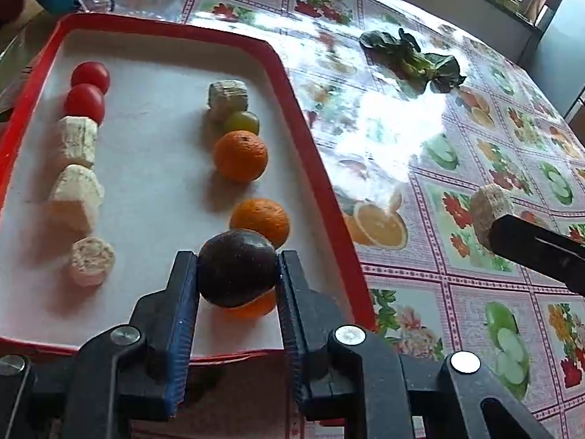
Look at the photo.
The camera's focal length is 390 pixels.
<question>To get to the dark round fruit at [235, 270], which way along the depth axis does the red-rimmed white tray at [166, 200] move, closer to the camera or farther from it?
Options: closer | farther</question>
<answer>closer</answer>
<question>If a person carried the green fruit at [242, 121] to the dark round fruit at [235, 270], would they be moving it farther from the camera or closer to the camera?
Options: farther | closer</question>
<answer>closer</answer>
<question>Is the gripper opening of 1 centimeter wide enough to fit around the dark round fruit at [235, 270]?
Options: No | Yes</question>
<answer>No</answer>
